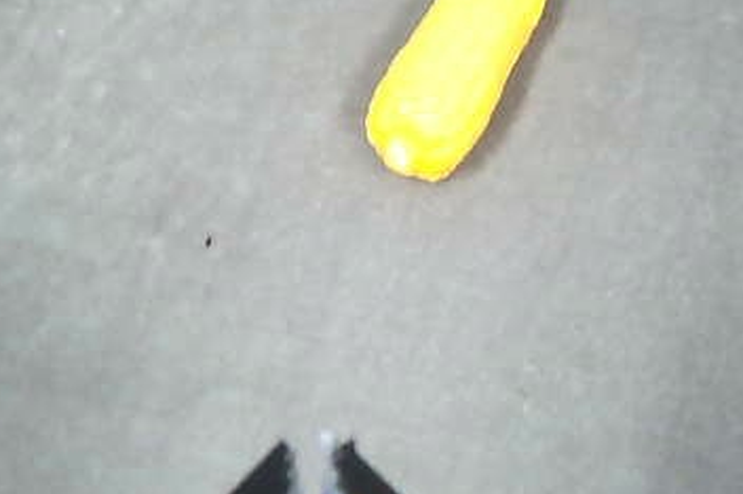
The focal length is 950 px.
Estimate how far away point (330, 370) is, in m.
0.355
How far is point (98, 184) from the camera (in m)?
0.413
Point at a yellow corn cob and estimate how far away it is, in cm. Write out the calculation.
Pixel: (437, 93)
Endpoints: (423, 21), (510, 73)
Apparent size = sqrt((510 - 423)^2 + (73 - 21)^2) = 101 px
Physical size: about 4.0 cm
Depth = focal length * physical size / apparent size = 950 * 4.0 / 101 = 37.6 cm
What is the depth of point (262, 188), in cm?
39.8
